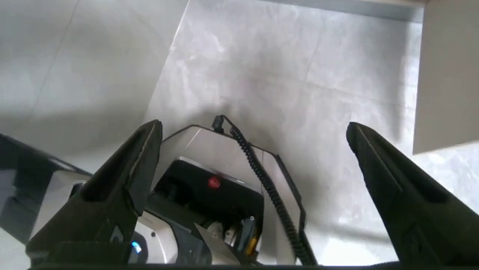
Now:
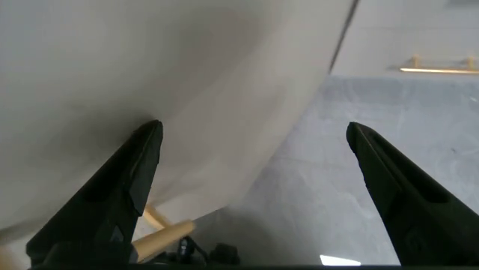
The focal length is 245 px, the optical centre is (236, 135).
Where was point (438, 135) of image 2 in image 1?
out of view
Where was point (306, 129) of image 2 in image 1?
[381, 72]
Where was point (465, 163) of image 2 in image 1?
out of view
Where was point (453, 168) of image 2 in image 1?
out of view
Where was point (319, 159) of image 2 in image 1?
[389, 101]
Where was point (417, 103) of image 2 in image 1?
out of view
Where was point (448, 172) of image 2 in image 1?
out of view
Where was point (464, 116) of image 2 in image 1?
out of view
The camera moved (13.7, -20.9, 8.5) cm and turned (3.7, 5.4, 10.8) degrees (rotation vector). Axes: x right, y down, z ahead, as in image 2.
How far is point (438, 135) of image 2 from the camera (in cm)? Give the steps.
Same point in image 1: out of view, so can't triangulate
Depth ≈ 65.7 cm
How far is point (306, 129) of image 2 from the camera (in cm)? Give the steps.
Same point in image 1: (381, 72)
Lens distortion: small
With the camera's turn undone = (381, 72) rotated by (-3.7, -5.4, -10.8) degrees = (338, 69)
Disparity in y = 69 − 129 = -60 px
Pixels from centre = 69 − 135 = -66 px
Depth = (focal length × move down − pixels from centre × move ahead) / disparity = (245 × (-20.9) − (-66) × 8.5) / (-60) = (-5120.5 − (-561)) / (-60) = -4559.5 / (-60) = 76.0 cm
